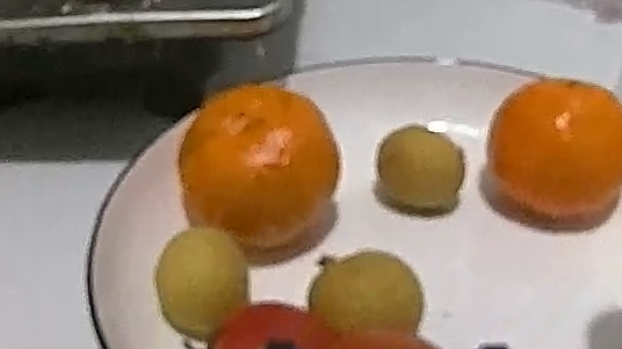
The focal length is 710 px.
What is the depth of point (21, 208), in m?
0.222
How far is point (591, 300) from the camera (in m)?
0.190
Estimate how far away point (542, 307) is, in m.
0.187
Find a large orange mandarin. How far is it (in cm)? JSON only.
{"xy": [259, 155], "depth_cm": 17.8}
